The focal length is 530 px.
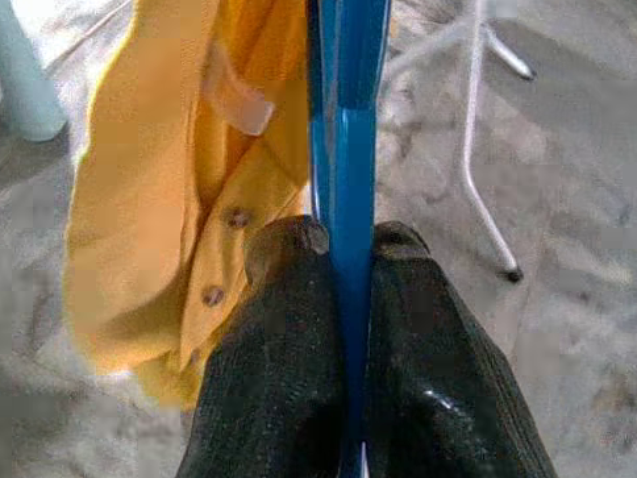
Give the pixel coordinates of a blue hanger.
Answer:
(349, 82)

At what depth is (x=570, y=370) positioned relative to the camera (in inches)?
35.42

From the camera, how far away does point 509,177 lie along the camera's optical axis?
3.443 feet

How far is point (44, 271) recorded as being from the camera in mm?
736

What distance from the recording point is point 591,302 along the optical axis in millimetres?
973

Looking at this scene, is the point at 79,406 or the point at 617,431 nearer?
the point at 79,406

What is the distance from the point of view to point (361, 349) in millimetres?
77

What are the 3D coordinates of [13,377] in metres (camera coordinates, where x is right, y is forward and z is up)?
(-0.388, 0.672, -0.176)

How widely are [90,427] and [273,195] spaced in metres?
0.63

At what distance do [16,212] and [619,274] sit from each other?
1045 millimetres

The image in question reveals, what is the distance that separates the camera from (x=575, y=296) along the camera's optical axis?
967 millimetres

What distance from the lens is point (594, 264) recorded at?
1.01 metres

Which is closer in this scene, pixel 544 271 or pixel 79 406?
pixel 79 406

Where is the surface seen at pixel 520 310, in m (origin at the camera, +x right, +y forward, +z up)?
(0.344, 0.921, -0.121)

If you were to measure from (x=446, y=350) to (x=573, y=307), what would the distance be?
1.00 metres

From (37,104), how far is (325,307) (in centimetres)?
83.0

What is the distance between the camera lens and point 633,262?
1.04 meters

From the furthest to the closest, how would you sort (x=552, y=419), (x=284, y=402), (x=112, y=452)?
(x=552, y=419) > (x=112, y=452) > (x=284, y=402)
